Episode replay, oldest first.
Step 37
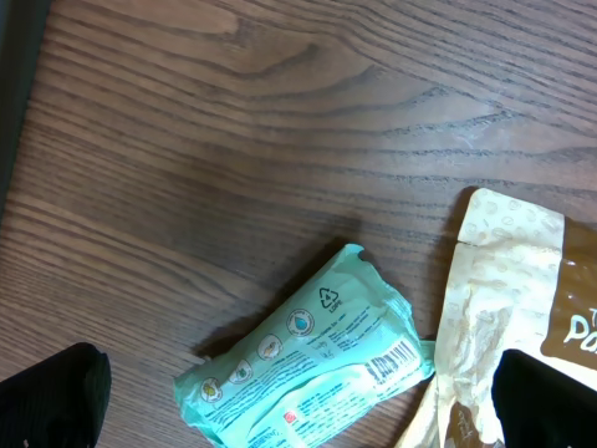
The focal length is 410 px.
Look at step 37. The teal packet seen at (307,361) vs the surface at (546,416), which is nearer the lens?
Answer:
the surface at (546,416)
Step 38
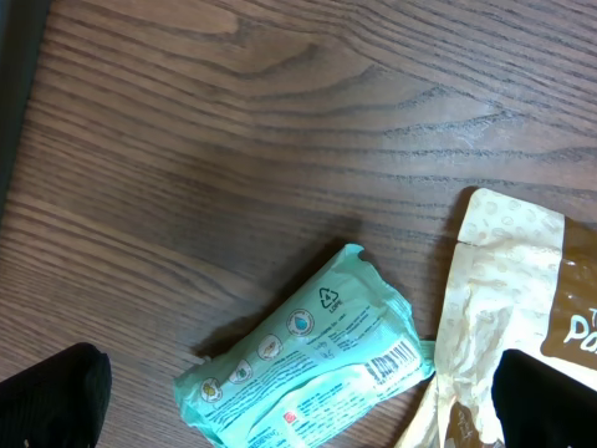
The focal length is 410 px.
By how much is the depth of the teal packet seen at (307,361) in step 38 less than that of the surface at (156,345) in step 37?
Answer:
3.6 cm
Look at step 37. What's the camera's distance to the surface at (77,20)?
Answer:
~20.1 cm
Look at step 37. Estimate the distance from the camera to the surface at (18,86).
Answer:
~19.9 cm
